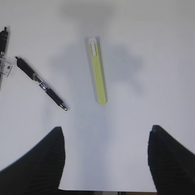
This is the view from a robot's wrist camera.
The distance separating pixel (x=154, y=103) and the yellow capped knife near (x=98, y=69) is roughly 12.2 cm.
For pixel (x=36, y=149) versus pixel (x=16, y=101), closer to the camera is pixel (x=36, y=149).
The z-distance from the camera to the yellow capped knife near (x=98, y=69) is 37.3 cm.
